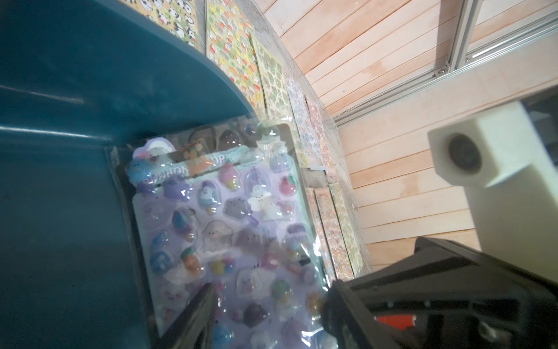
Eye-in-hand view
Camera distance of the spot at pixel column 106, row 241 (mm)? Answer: 94 millimeters from the camera.
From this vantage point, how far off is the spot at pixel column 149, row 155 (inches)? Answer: It's 3.7 inches away.
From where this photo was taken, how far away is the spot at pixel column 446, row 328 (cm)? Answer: 9.2 centimeters or so.
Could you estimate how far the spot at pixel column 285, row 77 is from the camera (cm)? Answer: Close to 36.6 centimeters.
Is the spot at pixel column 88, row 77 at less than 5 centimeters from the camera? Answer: no
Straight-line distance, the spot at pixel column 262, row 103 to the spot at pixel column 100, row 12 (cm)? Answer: It's about 20.8 centimeters.
